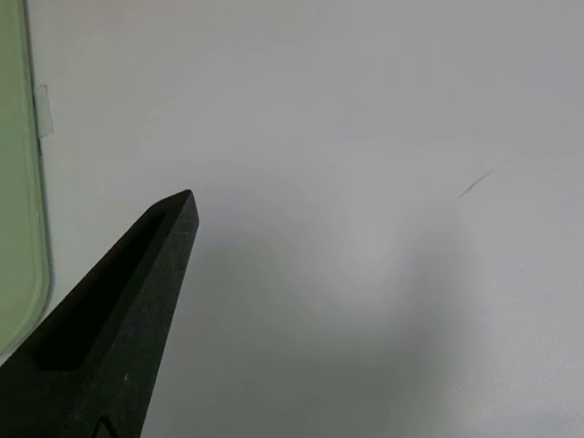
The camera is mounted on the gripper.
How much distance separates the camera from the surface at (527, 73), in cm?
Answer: Roughly 25.1 cm from the viewpoint.
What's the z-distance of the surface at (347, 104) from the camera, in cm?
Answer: I'd estimate 26.4 cm.
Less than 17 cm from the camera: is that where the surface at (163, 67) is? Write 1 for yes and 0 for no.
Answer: 0
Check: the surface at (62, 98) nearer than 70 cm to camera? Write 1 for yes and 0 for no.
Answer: 1
